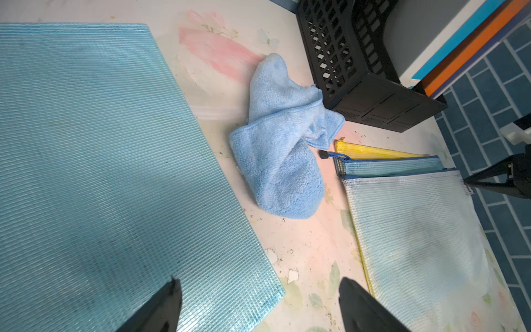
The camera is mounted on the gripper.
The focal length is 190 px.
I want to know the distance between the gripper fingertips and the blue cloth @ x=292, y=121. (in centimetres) approx 15.6 centimetres
